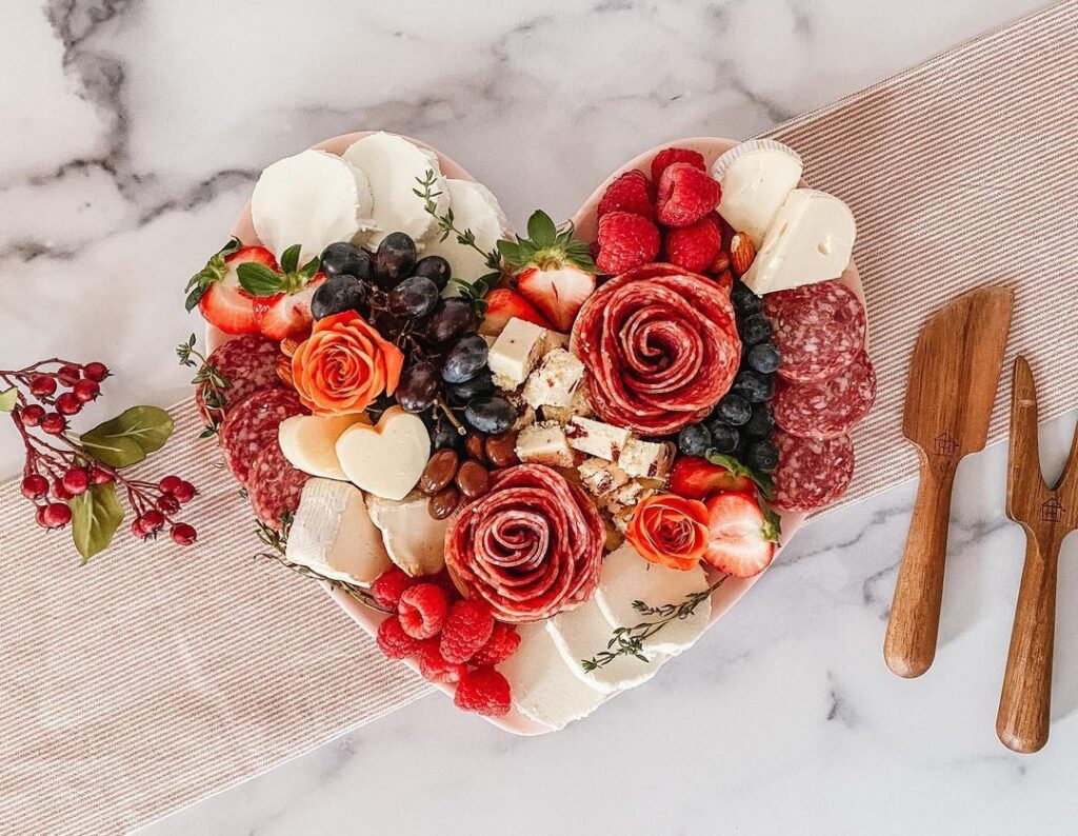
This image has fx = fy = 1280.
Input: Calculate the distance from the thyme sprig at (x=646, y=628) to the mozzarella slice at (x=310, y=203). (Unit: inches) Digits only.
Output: 8.4
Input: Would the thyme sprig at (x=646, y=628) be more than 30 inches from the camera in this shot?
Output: no
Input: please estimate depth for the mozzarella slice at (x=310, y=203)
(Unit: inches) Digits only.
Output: 20.1
